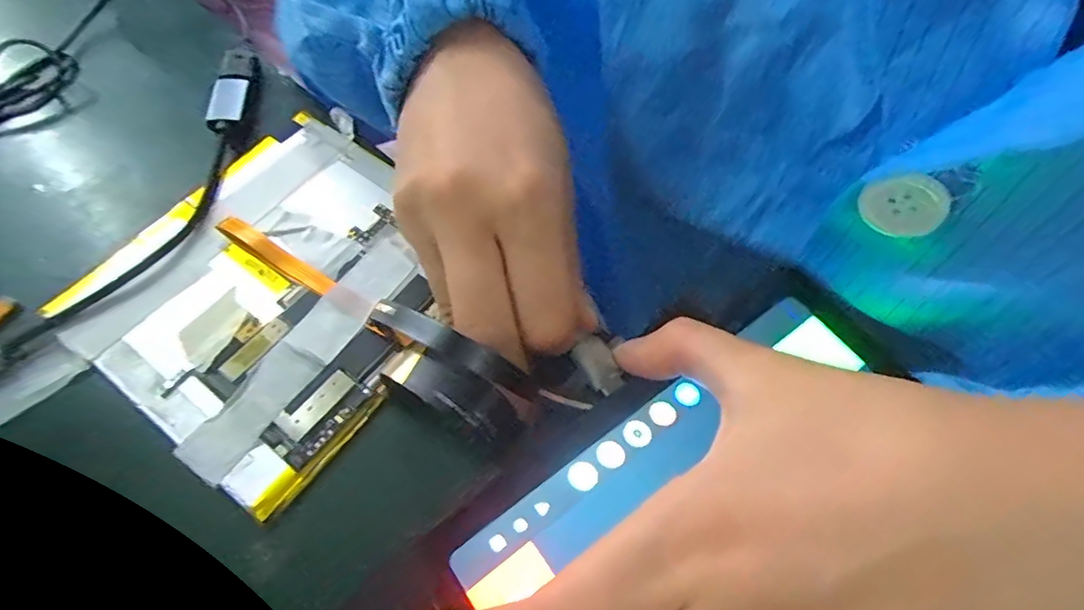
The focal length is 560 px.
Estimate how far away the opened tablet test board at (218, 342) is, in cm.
21.2
